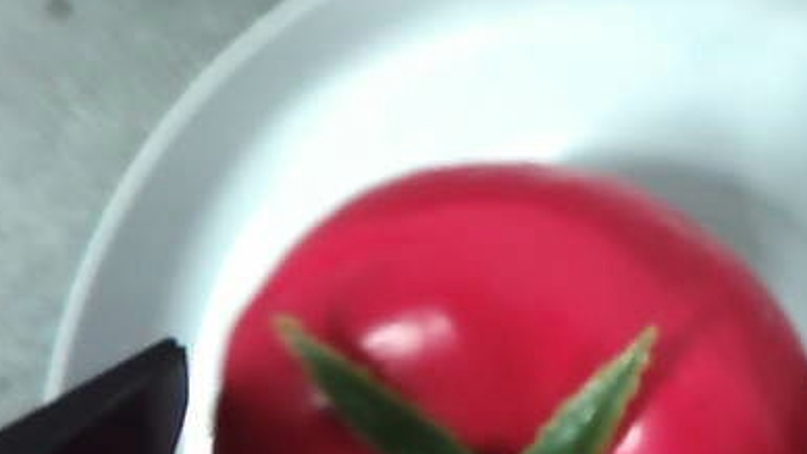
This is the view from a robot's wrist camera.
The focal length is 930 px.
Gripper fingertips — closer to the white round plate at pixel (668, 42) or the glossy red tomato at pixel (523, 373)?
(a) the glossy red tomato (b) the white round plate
a
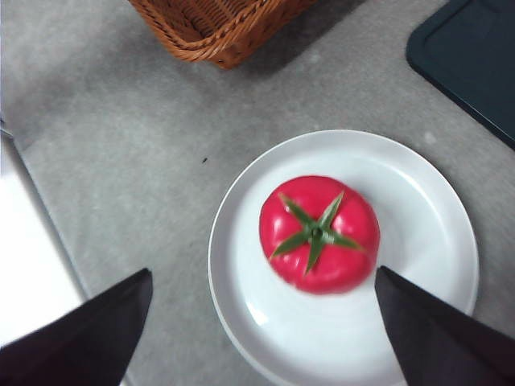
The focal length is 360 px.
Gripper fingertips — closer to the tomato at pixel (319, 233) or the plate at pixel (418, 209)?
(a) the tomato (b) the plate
a
